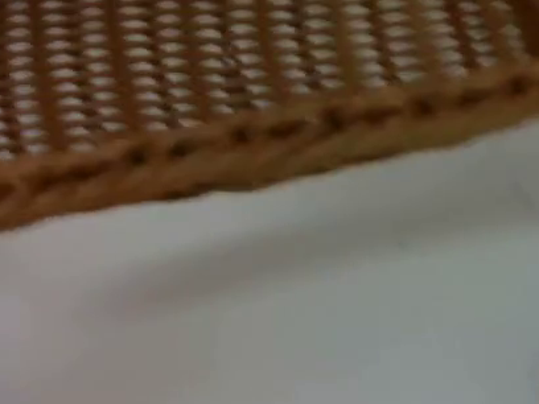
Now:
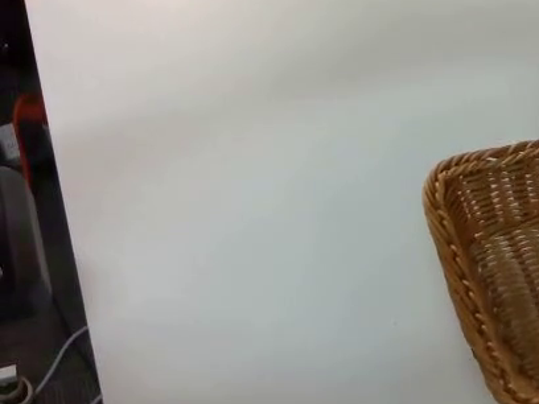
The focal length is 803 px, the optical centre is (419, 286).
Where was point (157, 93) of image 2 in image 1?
out of view
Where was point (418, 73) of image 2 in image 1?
out of view
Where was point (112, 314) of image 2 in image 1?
out of view
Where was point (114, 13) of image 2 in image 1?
out of view
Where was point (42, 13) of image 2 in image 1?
out of view
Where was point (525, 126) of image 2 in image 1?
out of view
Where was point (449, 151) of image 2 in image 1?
out of view
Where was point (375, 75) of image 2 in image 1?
out of view
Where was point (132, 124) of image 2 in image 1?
out of view
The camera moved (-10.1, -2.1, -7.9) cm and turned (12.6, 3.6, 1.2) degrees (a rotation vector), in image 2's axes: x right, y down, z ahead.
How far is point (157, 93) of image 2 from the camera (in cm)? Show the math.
Same point in image 1: out of view, so can't triangulate
Depth ~ 63.8 cm
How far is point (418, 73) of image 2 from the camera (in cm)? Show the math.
Same point in image 1: out of view, so can't triangulate
Depth ~ 68.0 cm
